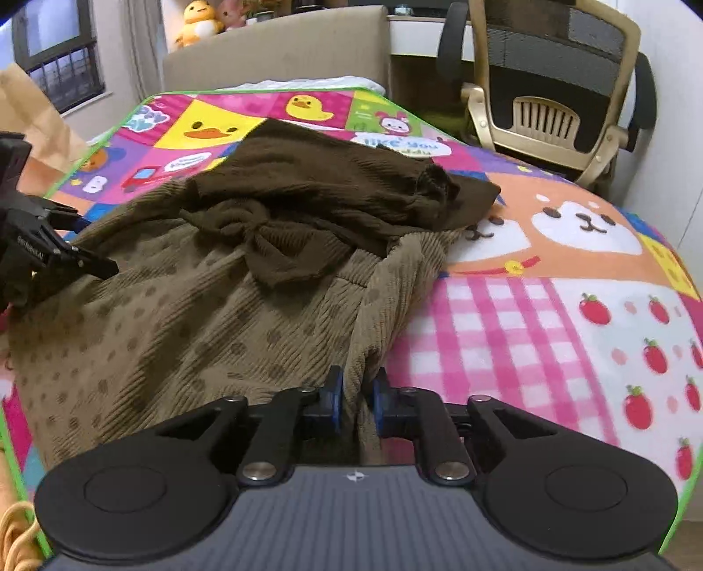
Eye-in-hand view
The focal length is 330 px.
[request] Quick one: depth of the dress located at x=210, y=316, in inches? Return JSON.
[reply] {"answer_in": 6.9}
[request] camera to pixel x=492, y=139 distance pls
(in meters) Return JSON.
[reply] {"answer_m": 0.767}
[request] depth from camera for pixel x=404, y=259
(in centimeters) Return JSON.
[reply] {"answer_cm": 17.3}
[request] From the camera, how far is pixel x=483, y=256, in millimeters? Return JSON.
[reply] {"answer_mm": 245}
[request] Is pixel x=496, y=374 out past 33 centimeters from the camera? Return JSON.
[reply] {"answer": false}
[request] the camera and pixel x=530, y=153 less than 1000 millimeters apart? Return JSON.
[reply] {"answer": true}
